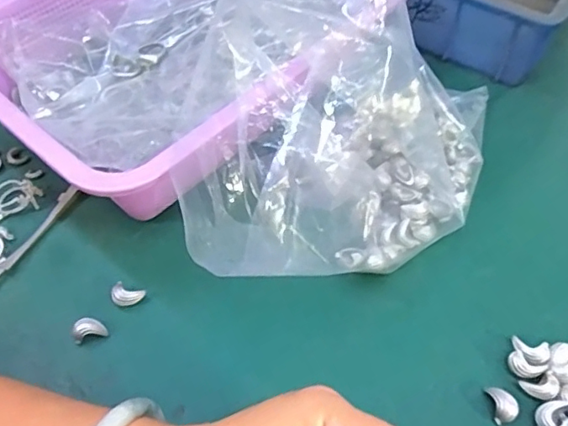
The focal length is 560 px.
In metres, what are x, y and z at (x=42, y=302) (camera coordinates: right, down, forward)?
(-0.150, 0.055, 0.342)

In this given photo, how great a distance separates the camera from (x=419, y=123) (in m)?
0.41

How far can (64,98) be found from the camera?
0.39 metres

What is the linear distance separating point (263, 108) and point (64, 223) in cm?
16.3

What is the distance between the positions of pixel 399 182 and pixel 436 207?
0.03 m

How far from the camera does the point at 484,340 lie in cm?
33.9

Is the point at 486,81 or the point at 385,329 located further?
the point at 486,81

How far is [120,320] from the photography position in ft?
1.12

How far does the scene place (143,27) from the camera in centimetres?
44.1

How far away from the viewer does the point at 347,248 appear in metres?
0.35

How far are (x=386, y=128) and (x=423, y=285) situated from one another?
120 mm

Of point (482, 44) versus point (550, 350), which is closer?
point (550, 350)

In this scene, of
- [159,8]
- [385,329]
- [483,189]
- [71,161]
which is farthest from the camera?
[159,8]

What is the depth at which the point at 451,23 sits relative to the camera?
463 mm

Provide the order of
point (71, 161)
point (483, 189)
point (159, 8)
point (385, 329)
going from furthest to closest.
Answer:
point (159, 8)
point (483, 189)
point (385, 329)
point (71, 161)

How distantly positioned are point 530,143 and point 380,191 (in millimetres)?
133

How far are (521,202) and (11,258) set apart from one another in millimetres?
345

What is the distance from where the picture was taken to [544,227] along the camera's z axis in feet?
1.25

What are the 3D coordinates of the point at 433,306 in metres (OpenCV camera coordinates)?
(0.092, 0.057, 0.353)

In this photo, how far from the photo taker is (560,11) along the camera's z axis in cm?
41.2

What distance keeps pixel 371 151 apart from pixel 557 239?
0.13 meters

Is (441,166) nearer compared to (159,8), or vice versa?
(441,166)

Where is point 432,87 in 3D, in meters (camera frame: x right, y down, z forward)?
(0.103, -0.088, 0.394)
